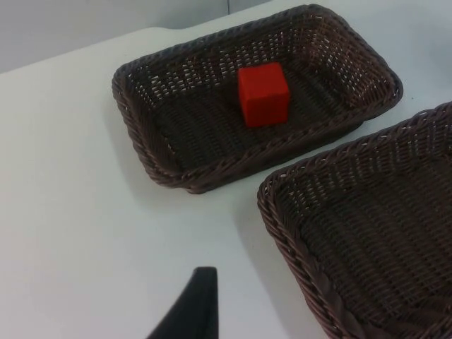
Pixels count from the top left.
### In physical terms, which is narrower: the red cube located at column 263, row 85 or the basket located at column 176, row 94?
the red cube

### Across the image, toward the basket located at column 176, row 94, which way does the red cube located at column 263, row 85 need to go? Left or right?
left

